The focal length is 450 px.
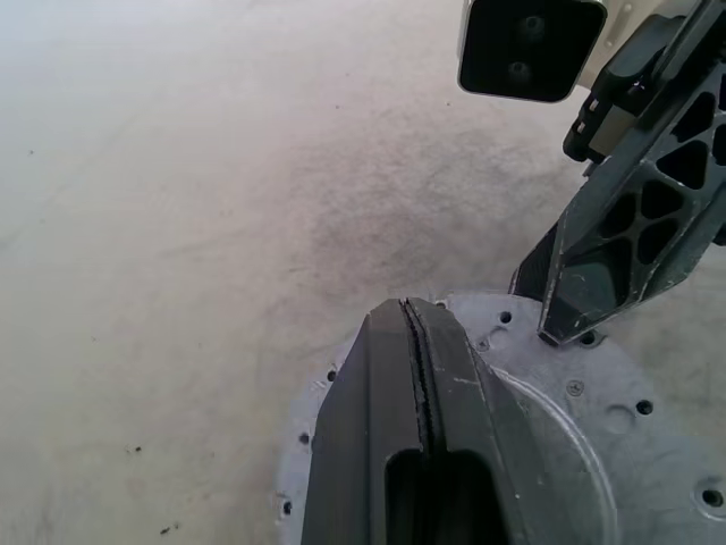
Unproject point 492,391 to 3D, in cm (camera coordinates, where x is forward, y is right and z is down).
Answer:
(6.9, 2.0, 1.8)

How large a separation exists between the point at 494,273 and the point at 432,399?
0.397 ft

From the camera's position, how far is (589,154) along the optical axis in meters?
0.142

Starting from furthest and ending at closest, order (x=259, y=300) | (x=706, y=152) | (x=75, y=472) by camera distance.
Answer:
1. (x=259, y=300)
2. (x=75, y=472)
3. (x=706, y=152)

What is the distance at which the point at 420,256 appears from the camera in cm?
18.4

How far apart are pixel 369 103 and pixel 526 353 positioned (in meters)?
0.204

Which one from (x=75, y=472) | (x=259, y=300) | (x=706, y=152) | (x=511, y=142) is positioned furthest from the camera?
(x=511, y=142)

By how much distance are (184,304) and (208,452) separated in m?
0.064

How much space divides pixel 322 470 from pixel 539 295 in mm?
75

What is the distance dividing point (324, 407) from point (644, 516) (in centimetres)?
7.2

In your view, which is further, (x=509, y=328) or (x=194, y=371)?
(x=194, y=371)

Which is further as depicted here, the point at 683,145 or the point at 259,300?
the point at 259,300

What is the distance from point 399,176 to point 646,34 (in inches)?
4.65

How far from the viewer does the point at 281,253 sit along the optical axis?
0.190m

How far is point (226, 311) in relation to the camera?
17.1 centimetres

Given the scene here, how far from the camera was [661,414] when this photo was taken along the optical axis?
0.097 meters

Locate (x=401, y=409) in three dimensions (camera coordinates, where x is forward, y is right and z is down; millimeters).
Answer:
(62, 5, 19)

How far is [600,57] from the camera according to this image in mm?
141

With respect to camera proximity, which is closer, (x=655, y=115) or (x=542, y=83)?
(x=655, y=115)

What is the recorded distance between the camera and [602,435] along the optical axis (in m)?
0.095

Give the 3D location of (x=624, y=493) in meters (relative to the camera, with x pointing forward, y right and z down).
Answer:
(0.090, 0.054, 0.045)

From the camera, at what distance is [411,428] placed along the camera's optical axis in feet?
0.197

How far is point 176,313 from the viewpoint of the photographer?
0.565ft
